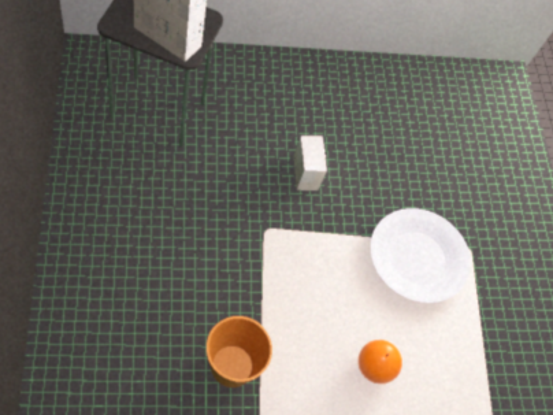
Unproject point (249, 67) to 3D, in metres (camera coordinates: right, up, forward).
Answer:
(-0.050, 0.262, 1.325)

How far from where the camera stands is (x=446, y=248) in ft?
3.953

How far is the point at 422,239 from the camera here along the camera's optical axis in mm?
1210

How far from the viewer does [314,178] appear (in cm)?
118.7

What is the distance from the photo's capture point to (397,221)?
1.206 meters

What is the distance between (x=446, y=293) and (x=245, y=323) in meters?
0.350

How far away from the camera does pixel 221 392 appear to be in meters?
1.037

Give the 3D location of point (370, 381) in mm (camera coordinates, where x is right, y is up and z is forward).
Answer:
(139, -259, 1064)

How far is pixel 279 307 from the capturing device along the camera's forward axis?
1.113 metres

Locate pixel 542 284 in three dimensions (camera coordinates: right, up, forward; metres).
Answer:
(0.443, -0.128, 1.213)

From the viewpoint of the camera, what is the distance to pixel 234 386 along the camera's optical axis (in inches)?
40.62

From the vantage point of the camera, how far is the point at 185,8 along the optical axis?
93.2cm

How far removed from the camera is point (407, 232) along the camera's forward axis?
1.210 metres
